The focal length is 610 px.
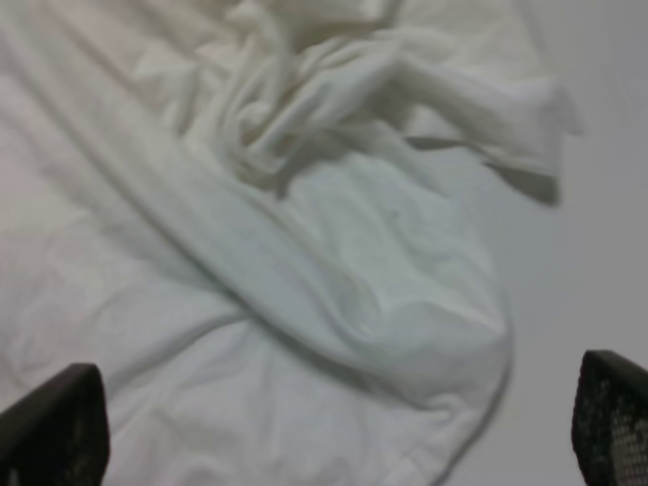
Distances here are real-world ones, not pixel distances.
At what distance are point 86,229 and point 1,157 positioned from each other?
0.06 metres

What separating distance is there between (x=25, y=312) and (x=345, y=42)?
0.777 feet

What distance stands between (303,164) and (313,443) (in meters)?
0.16

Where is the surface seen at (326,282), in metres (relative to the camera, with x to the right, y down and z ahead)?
(0.000, 0.021, 0.328)

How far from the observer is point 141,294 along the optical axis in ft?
1.13

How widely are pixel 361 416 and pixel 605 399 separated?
23.8cm

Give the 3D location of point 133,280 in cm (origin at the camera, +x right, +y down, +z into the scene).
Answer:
(-10.8, 2.1, 34.6)

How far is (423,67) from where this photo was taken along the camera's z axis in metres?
0.36

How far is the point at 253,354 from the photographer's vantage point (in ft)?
1.13

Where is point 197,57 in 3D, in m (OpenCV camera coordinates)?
(-0.076, -0.111, 0.369)

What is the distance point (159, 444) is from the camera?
0.33m

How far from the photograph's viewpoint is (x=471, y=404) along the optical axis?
0.34 meters

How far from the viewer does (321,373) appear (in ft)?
1.13

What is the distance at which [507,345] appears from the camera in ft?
1.08

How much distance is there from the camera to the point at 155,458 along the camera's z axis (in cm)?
33.2

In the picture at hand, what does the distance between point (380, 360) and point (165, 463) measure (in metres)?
0.13

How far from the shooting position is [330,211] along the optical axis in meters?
0.36

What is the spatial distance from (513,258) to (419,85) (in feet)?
0.39
